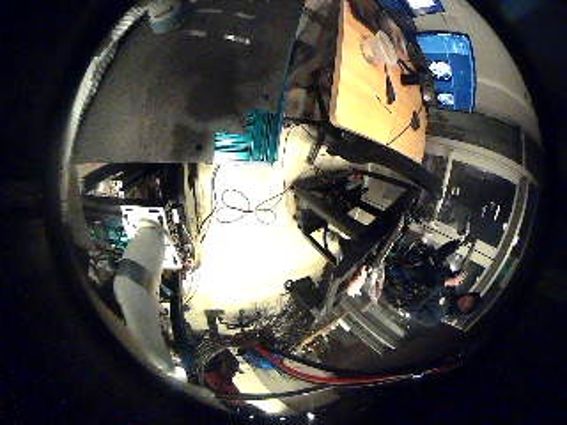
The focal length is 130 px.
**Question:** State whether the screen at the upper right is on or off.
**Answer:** Switched on

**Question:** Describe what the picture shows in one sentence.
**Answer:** A round fisheye view shows a cluttered workspace with a wooden-topped table, a large dark surface, cables on a pale floor, and a person near the glass panes at the right.

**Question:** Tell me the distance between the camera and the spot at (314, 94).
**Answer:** About 1103mm.

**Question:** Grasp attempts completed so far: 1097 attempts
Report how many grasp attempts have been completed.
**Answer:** So far, 1097 grasp attempts have been completed.

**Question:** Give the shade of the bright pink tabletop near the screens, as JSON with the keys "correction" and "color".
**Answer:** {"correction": "The tabletop is not bright pink", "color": "light wood brown"}

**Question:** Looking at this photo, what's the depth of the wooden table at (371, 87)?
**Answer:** About 340mm.

